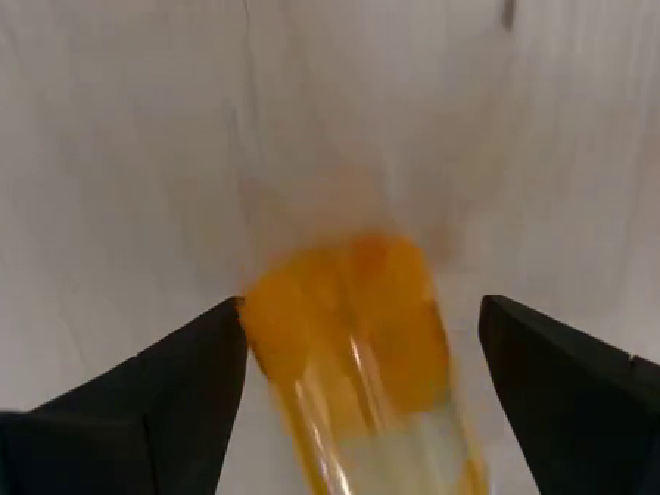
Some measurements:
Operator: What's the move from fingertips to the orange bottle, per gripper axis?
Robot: Left 0.005m / down 0.002m / forward 0.002m
